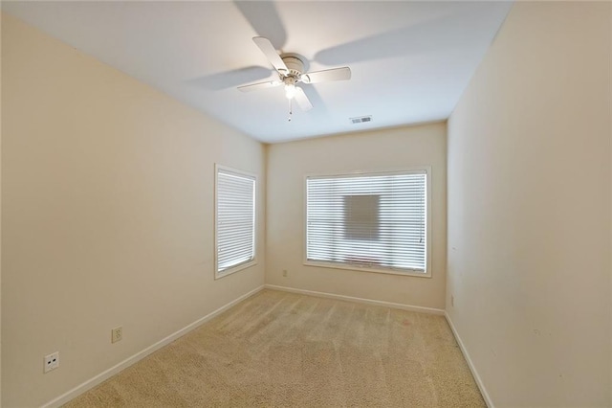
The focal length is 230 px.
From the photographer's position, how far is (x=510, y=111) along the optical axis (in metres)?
1.40

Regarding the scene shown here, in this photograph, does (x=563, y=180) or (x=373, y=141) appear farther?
(x=373, y=141)

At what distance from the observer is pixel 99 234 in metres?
1.89

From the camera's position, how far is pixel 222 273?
10.5 feet

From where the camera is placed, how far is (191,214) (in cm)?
277

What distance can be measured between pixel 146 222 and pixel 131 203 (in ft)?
0.77

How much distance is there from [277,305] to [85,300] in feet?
7.30

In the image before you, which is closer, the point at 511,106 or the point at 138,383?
the point at 511,106

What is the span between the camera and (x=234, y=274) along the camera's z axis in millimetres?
3451

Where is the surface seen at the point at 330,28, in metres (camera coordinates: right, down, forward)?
(0.16, -1.16, 1.53)

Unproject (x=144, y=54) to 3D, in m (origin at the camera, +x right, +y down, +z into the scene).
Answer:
(-1.26, -1.17, 1.80)

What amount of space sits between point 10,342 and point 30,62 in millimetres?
1808

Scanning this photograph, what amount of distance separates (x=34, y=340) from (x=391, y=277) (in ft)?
11.7

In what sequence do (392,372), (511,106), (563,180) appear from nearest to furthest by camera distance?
1. (563,180)
2. (511,106)
3. (392,372)

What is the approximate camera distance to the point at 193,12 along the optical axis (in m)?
1.42

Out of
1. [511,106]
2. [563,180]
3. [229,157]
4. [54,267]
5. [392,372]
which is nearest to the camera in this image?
[563,180]

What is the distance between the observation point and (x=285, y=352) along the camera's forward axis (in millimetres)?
2312

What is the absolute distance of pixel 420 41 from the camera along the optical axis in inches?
64.4

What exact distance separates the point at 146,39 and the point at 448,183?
3427 millimetres

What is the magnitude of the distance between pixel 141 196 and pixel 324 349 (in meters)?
2.37

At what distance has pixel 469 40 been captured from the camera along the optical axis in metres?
1.63

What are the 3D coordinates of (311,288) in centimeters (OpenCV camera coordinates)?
(9, 141, 384)

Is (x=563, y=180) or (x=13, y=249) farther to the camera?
(x=13, y=249)
